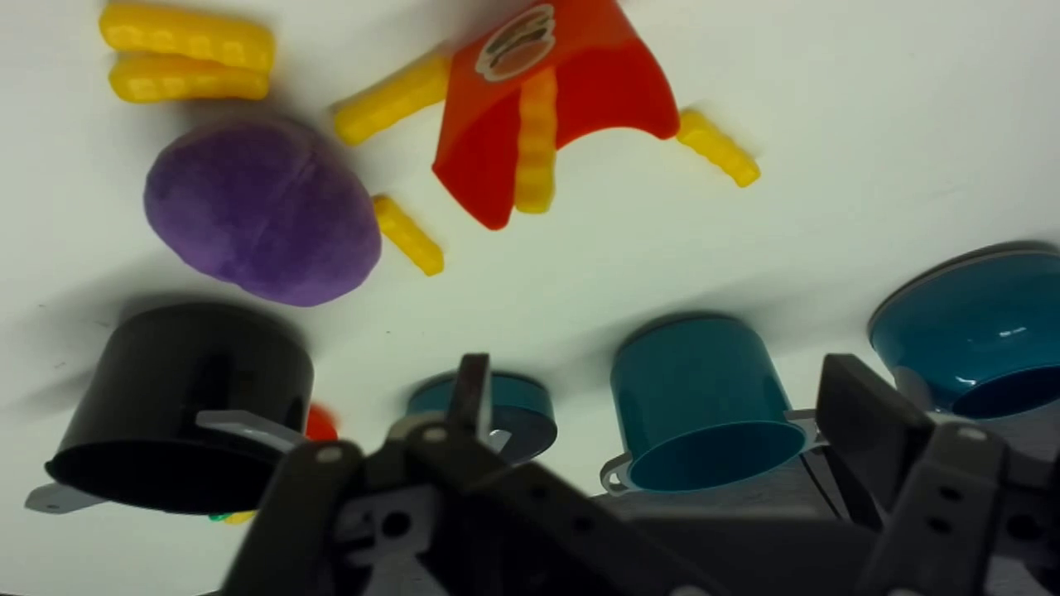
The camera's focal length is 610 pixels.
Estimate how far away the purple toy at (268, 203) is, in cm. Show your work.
Real span ≈ 6.9 cm
Edge pixels: (234, 284), (302, 125)
Span in pixels = sqrt((302 - 234)^2 + (284 - 125)^2) = 173 px
Distance = focal length * real span / span in pixels = 610 * 6.9 / 173 = 24.3 cm
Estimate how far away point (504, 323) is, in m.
0.391
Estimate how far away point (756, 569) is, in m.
0.085
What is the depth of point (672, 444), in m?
0.457
